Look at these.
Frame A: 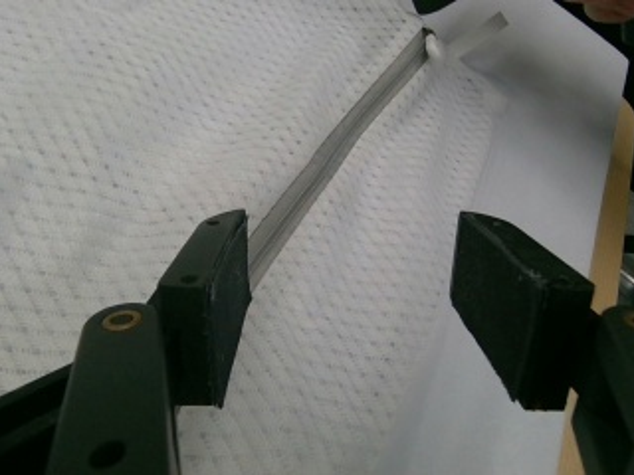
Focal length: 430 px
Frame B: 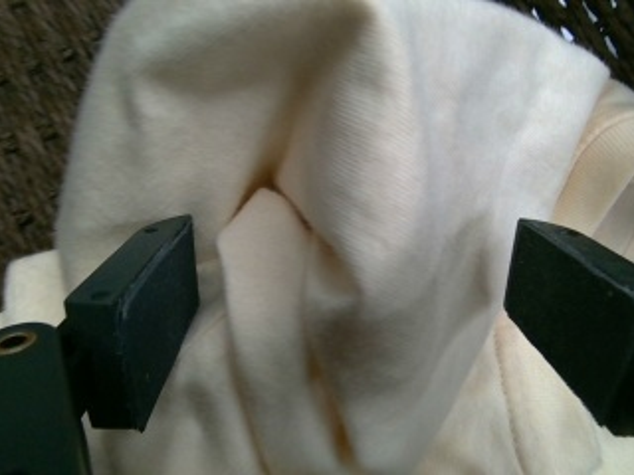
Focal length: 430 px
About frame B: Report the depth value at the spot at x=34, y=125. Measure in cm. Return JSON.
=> {"result_cm": 15.0}
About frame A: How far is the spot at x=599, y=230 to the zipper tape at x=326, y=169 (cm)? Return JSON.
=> {"result_cm": 17.7}
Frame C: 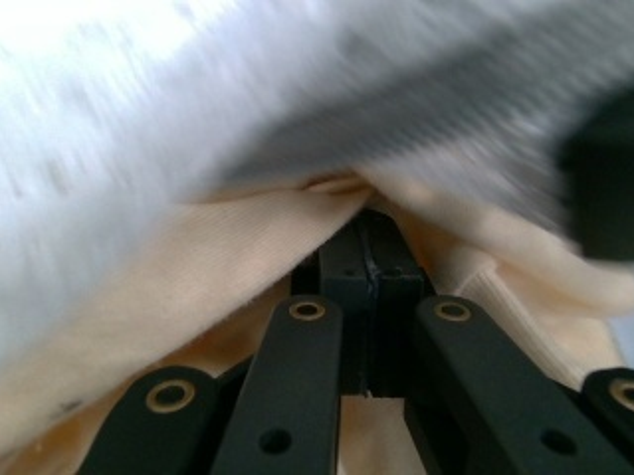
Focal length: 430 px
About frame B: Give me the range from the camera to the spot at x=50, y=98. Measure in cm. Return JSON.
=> {"result_cm": 15.4}
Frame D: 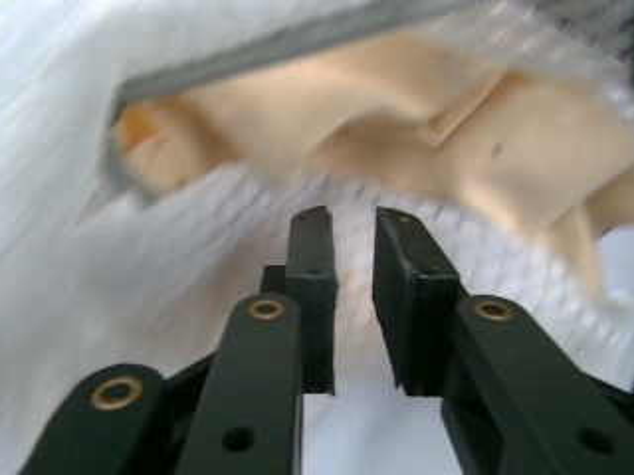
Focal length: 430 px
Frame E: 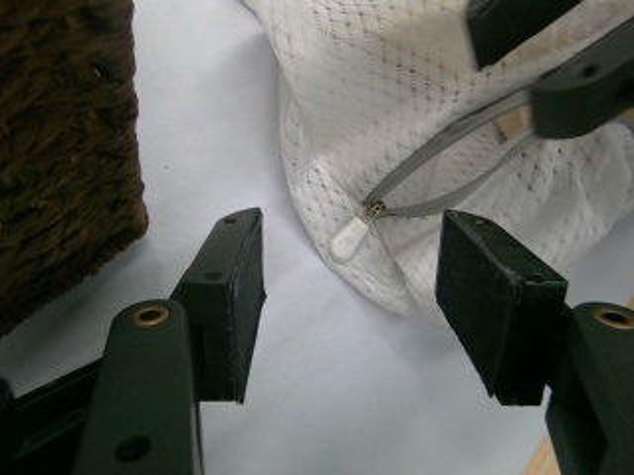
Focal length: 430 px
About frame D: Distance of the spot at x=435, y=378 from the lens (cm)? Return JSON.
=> {"result_cm": 8.0}
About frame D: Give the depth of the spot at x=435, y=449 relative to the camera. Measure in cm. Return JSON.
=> {"result_cm": 17.5}
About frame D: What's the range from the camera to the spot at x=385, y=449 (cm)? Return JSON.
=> {"result_cm": 17.2}
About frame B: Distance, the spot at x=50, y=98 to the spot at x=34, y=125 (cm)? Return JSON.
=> {"result_cm": 1.2}
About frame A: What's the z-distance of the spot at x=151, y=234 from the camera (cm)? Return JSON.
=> {"result_cm": 15.0}
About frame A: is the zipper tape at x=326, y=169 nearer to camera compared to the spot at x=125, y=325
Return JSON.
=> {"result": false}
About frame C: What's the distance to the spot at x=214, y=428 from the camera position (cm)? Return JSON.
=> {"result_cm": 5.7}
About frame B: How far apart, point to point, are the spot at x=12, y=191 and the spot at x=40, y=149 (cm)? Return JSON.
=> {"result_cm": 1.7}
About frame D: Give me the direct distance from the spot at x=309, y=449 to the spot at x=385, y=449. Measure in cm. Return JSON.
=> {"result_cm": 3.1}
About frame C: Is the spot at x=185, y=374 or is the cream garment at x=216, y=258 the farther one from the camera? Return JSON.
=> {"result": "cream garment at x=216, y=258"}
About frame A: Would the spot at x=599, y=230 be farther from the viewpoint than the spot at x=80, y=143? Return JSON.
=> {"result": true}
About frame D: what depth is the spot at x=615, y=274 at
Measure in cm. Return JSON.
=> {"result_cm": 22.5}
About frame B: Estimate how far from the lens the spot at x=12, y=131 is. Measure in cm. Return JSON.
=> {"result_cm": 14.8}
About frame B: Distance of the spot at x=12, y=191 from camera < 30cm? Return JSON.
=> {"result": true}
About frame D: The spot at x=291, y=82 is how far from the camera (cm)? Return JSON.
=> {"result_cm": 9.9}
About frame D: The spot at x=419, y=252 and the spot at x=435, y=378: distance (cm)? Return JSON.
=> {"result_cm": 2.4}
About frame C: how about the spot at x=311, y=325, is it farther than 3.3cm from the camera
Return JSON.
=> {"result": true}
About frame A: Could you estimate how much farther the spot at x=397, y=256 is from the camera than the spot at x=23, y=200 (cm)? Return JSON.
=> {"result_cm": 5.1}
